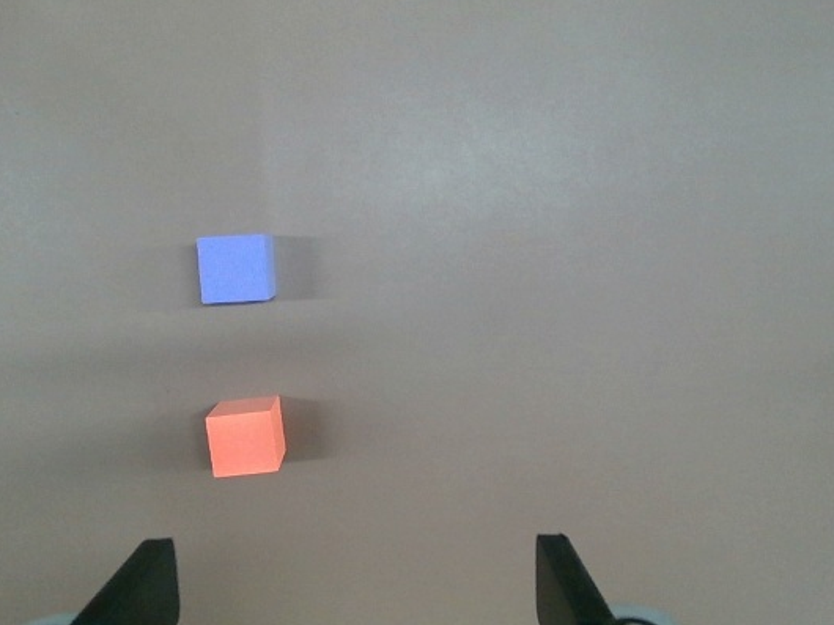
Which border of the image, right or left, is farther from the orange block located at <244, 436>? right
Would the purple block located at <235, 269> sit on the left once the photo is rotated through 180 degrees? no
